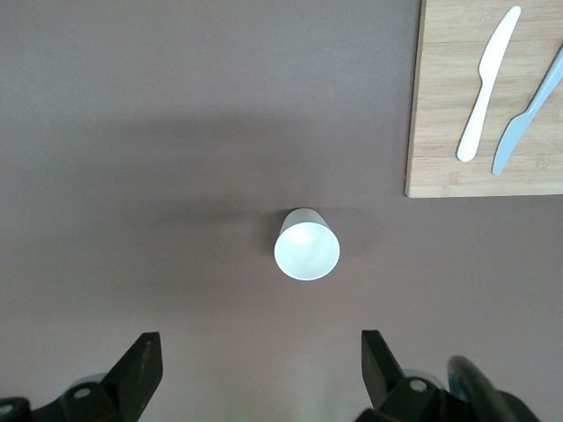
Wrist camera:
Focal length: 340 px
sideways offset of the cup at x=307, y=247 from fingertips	Right 1.8 inches
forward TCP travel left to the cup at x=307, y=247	11.9 inches
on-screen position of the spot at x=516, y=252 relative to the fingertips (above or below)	Above
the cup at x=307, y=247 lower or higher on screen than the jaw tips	Higher
